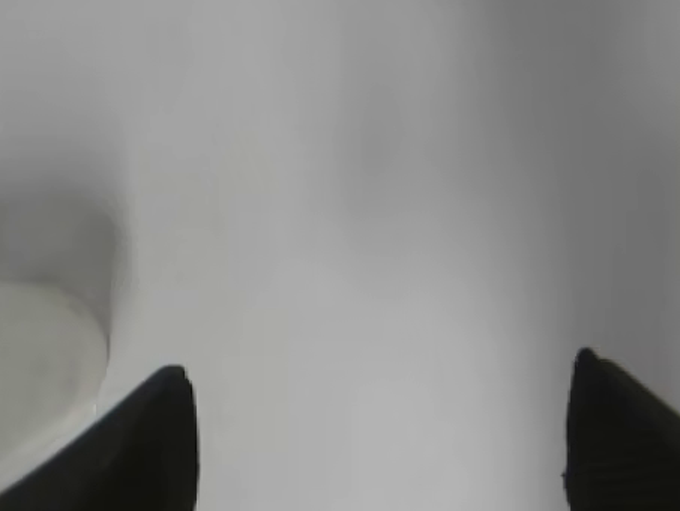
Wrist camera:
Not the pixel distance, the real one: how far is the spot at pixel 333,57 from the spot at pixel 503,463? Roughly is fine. Somewhere around 16 cm.
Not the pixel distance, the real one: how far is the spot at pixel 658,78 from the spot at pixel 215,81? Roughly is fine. Somewhere around 16 cm.
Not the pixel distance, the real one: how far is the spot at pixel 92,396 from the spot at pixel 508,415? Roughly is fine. Somewhere around 16 cm.
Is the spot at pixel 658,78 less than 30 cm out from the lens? yep
